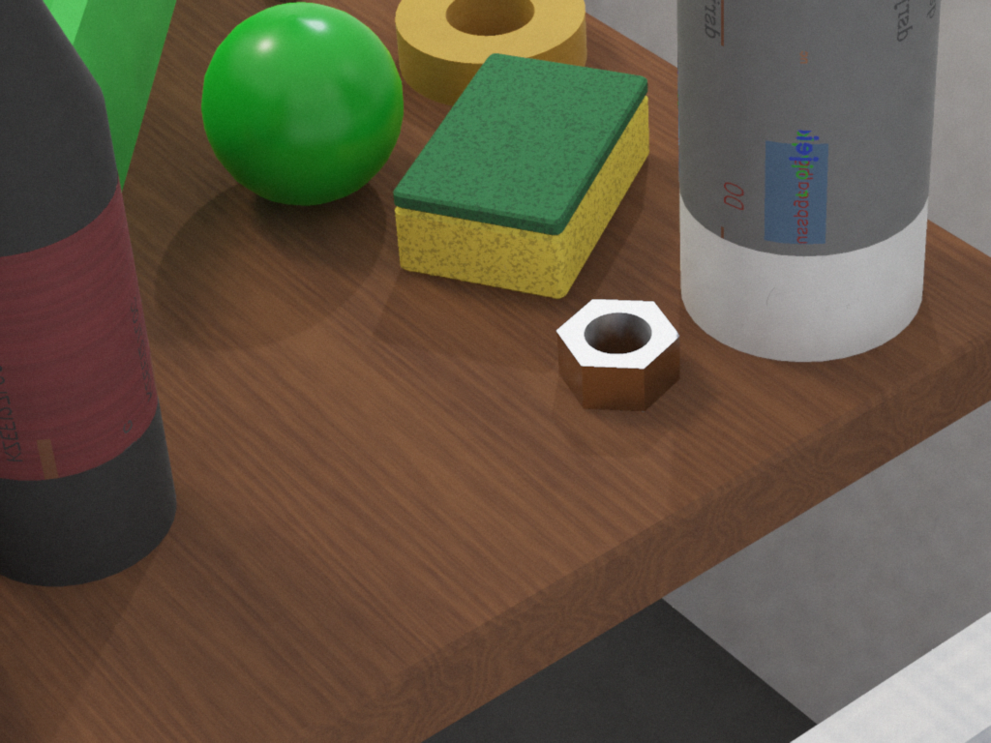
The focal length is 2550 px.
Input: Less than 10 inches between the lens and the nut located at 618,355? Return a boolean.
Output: false
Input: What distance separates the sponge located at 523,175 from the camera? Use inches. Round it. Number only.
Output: 32
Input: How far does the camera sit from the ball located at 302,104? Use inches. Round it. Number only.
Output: 32
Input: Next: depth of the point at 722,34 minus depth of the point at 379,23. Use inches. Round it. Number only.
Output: -9
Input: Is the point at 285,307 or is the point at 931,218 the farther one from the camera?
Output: point at 931,218
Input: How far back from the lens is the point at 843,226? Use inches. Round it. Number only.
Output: 29
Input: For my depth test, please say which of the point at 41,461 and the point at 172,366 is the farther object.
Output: point at 172,366
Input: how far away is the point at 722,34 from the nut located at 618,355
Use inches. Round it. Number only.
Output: 4
